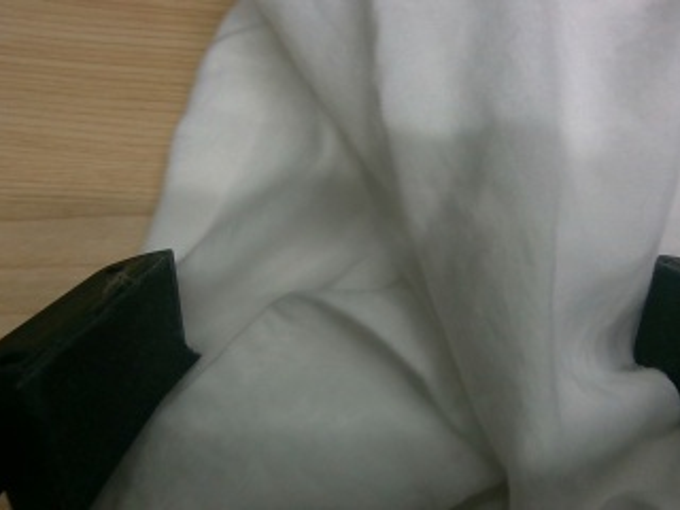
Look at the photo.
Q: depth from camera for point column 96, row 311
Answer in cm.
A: 6.8 centimetres
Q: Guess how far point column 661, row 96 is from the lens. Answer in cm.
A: 13.3 centimetres
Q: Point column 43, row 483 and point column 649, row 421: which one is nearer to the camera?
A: Point column 43, row 483
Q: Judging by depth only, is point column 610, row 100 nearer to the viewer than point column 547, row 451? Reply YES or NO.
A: NO
